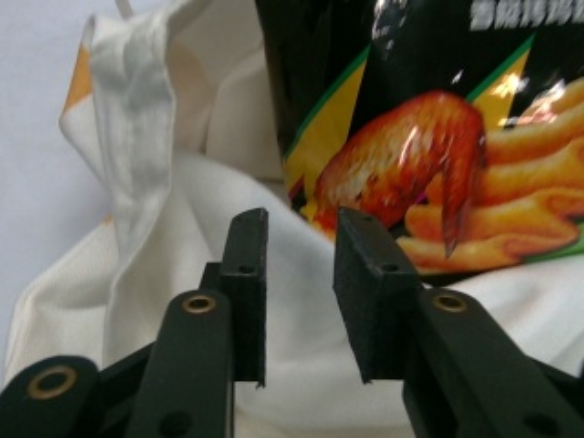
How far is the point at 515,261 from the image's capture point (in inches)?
5.45

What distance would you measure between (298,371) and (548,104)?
10.7cm

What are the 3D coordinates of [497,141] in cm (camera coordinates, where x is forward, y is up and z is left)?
(11.9, 2.2, -5.9)

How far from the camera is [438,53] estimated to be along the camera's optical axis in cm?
11.1

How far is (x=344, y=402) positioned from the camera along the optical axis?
123 millimetres

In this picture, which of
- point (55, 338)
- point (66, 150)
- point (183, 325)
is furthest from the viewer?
point (66, 150)

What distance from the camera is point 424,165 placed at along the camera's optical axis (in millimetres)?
120

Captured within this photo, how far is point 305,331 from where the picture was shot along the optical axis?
12.0 centimetres

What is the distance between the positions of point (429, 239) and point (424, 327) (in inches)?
2.61

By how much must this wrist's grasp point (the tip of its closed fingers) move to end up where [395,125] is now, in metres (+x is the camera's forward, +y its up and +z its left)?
(0.003, 0.035, -0.029)

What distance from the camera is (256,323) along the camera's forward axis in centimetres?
7.6

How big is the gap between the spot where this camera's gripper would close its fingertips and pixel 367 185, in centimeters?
3.1

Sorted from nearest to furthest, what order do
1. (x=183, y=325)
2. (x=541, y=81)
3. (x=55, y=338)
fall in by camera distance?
(x=183, y=325) → (x=541, y=81) → (x=55, y=338)

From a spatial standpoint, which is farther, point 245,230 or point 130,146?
point 130,146

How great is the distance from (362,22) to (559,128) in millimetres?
65

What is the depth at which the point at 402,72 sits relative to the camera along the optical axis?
0.369 feet

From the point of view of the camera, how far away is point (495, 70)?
0.371ft

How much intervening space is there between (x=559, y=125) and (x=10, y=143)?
0.254 metres

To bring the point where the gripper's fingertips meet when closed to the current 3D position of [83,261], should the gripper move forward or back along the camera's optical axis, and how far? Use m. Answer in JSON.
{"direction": "forward", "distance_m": 0.032}

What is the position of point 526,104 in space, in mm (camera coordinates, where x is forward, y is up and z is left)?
(116, 32, -66)

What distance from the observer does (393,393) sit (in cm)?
10.5

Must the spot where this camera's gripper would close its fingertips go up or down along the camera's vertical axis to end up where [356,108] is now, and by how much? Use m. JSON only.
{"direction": "up", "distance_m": 0.040}

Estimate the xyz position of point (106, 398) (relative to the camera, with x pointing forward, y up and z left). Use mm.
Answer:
(59, -28, 29)

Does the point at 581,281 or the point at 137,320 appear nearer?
the point at 137,320

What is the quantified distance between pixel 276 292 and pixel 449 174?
63 millimetres

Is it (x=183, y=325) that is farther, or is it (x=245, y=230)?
(x=245, y=230)
